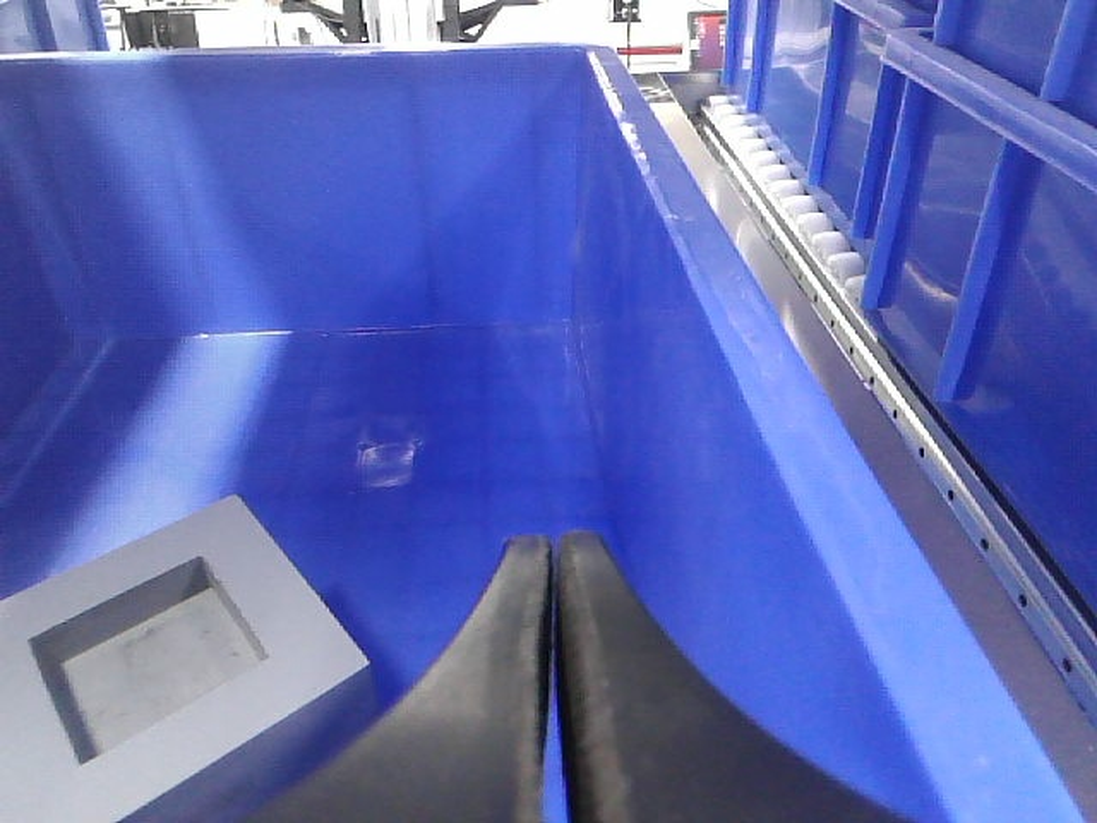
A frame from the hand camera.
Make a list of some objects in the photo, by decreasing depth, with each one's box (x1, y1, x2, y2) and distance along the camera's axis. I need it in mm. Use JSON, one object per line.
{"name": "blue plastic bin", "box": [723, 0, 758, 99], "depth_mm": 857}
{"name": "blue plastic bin", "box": [728, 0, 932, 247], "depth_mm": 674}
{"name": "blue plastic bin", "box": [0, 46, 1080, 821], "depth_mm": 537}
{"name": "blue plastic bin", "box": [866, 33, 1097, 614], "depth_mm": 414}
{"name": "gray rectangular box", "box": [0, 497, 372, 823], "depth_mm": 254}

